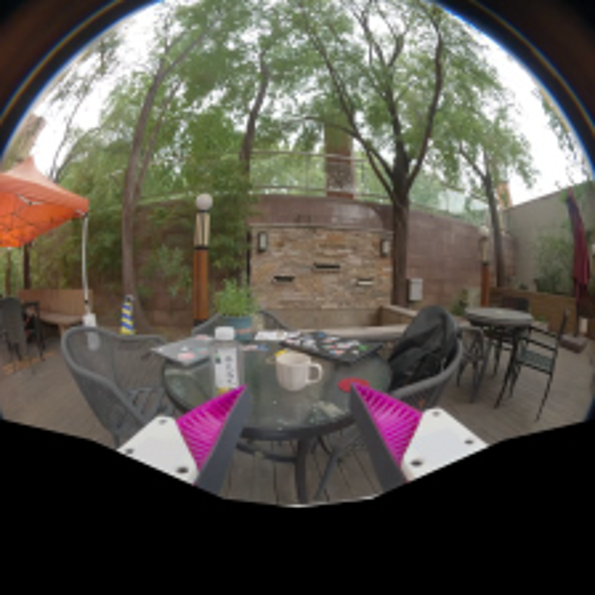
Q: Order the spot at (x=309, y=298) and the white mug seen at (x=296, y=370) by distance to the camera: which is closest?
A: The white mug seen at (x=296, y=370), by the look of it.
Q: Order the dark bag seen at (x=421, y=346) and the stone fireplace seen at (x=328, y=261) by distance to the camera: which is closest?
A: The dark bag, by the look of it.
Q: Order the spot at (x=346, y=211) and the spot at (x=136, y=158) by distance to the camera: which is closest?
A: The spot at (x=136, y=158), by the look of it.
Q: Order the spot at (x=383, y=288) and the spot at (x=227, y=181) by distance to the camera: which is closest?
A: The spot at (x=227, y=181), by the look of it.
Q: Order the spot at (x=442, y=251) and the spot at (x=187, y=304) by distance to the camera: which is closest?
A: The spot at (x=187, y=304), by the look of it.
